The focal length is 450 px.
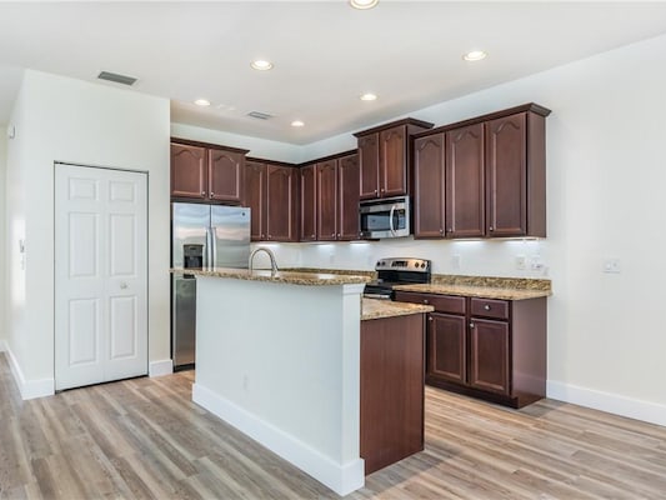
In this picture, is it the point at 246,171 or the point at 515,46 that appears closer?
the point at 515,46

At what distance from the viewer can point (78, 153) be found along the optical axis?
412 centimetres

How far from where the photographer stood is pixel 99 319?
14.0 feet

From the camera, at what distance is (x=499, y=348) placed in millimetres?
3683

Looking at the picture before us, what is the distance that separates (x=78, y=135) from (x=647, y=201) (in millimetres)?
4846

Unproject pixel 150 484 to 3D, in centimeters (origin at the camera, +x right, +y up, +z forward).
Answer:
(-100, -128, 243)

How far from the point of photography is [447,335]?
4044 millimetres

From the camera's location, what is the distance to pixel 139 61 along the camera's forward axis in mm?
3672

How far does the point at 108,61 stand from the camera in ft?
12.0

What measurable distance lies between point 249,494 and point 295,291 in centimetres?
112

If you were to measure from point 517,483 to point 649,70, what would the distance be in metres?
3.11

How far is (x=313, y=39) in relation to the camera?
3.28 metres

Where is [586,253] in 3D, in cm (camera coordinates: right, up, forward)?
(209, -3, 377)

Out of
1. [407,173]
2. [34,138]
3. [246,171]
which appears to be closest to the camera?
[34,138]

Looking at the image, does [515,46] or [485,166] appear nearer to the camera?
[515,46]

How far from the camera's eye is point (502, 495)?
2.35 m

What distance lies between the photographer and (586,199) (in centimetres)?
378

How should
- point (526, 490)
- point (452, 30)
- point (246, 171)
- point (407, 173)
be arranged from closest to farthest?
point (526, 490)
point (452, 30)
point (407, 173)
point (246, 171)

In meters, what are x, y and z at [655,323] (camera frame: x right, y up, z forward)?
(2.39, -0.54, 3.40)

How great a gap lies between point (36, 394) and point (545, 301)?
4532 mm

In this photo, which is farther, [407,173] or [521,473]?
[407,173]

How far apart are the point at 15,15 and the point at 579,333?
4.81 m

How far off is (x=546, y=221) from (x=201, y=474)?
3377 millimetres
